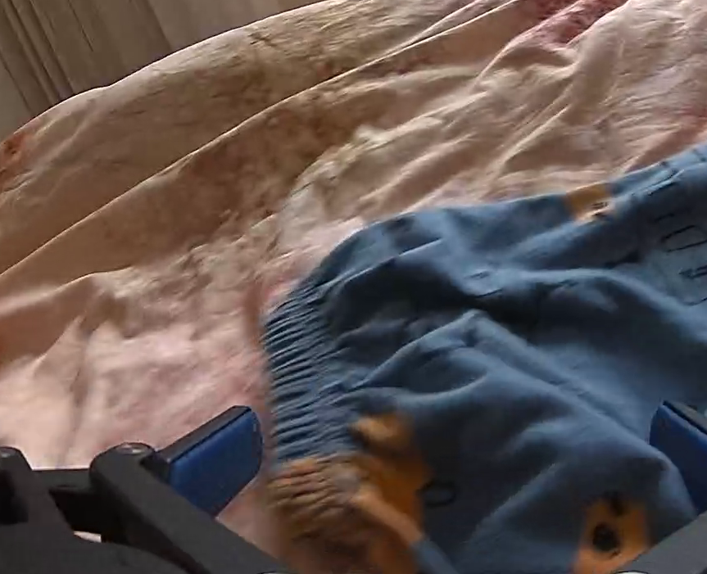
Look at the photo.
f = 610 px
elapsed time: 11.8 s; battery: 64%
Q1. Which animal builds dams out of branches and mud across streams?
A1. The beaver

Q2. What's the distance from my viewpoint to the quilt at 187,223 (inches)?
A2. Approx. 13.4 inches

Q3. depth of the spot at pixel 495,553
Answer in inches.
A3. Approx. 5.0 inches

Q4. What is the Euclidean distance between the quilt at 187,223 and the spot at pixel 621,214 (inches)?
A4. Approx. 9.5 inches

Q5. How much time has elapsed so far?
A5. 11.8 s

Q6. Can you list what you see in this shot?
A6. I see a blue garment with orange patches, rumpled patterned bedding, and a black gripper with blue tips.

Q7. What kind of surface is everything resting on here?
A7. It is a rumpled, pinkish-beige cloth with a faded pattern, like bedding.

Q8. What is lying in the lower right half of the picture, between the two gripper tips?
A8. Blue fabric shorts or pants

